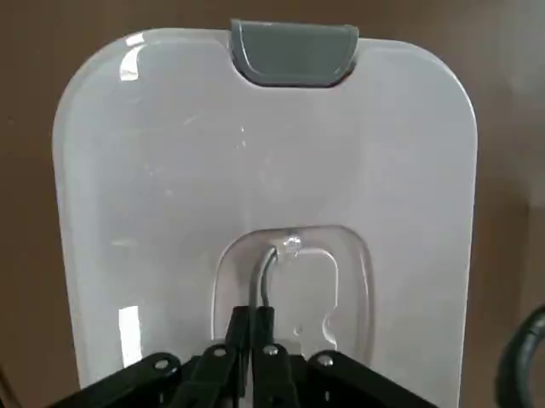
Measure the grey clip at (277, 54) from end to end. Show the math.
Physical size ≈ 6.2 cm
Opposite edges: (232, 52), (353, 58)
Size in pixels = √((353 - 232)² + (58 - 52)²) = 121 px
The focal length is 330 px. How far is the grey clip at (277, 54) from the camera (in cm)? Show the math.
Depth = focal length × physical size / size in pixels = 330 × 6.2 / 121 = 16.9 cm
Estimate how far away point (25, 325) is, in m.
0.304
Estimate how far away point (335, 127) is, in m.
0.178
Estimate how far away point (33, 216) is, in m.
0.291
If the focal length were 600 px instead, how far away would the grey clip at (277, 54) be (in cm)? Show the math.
Depth = focal length × physical size / size in pixels = 600 × 6.2 / 121 = 30.7 cm
